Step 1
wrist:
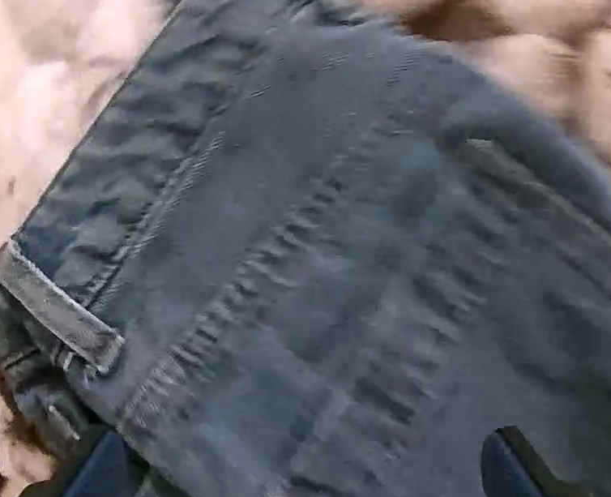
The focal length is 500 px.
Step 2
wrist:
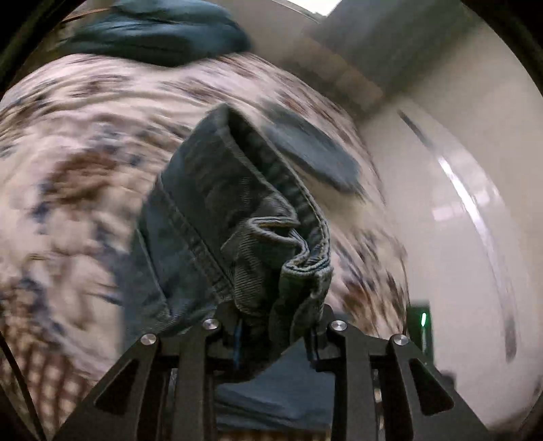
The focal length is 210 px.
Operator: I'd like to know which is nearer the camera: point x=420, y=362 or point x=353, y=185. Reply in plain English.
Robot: Point x=420, y=362 is nearer the lens.
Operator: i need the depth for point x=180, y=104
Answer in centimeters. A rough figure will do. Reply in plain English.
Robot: Estimated at 41cm.
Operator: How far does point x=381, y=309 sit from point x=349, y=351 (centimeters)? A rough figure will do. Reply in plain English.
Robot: Looks like 43cm.
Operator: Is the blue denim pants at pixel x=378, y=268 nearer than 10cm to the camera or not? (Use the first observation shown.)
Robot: No.
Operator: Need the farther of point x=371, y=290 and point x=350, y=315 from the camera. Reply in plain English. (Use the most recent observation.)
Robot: Point x=371, y=290 is more distant.
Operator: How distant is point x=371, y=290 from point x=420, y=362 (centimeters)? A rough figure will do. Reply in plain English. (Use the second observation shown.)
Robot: The distance is about 41cm.
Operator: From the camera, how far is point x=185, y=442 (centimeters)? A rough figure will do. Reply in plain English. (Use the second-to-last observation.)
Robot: Maybe 14cm.
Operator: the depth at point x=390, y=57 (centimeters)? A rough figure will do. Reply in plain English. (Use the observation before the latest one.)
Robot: About 16cm.
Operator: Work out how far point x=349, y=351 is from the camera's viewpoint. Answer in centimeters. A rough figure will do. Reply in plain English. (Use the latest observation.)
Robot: About 6cm from the camera.
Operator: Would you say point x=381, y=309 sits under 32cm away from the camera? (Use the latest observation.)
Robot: No.
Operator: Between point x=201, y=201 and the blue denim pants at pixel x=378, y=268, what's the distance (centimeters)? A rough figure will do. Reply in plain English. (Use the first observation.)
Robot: 6cm or so.
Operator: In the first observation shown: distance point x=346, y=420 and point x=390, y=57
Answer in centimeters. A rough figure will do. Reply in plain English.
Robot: It's about 12cm.
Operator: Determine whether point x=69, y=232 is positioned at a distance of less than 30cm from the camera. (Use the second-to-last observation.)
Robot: Yes.
